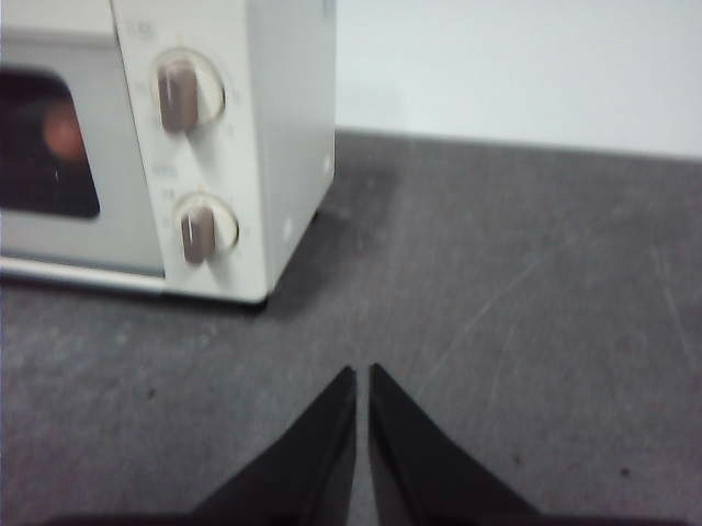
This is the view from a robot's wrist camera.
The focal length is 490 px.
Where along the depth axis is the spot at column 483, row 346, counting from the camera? 32.4 cm from the camera.
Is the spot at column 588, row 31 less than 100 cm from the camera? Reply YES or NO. YES
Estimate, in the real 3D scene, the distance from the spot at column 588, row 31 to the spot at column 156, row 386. They're about 63.9 cm apart.
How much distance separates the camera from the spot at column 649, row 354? The depth is 32.8 cm.
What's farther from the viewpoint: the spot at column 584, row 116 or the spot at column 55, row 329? The spot at column 584, row 116, by depth.
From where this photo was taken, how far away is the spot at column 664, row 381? It's about 30.7 cm away.
